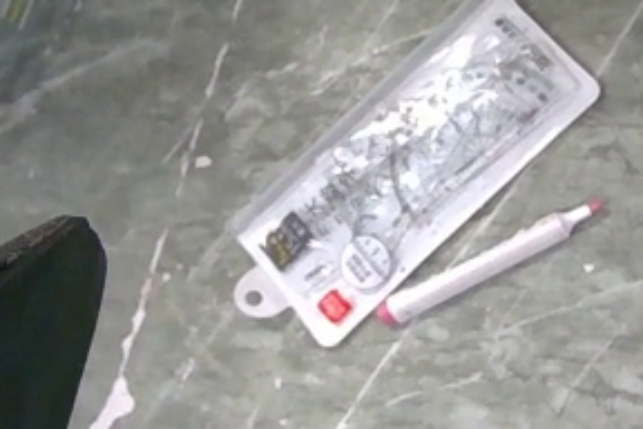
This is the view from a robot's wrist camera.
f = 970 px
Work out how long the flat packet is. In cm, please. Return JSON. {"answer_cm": 19.0}
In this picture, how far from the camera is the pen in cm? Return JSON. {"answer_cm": 42.9}
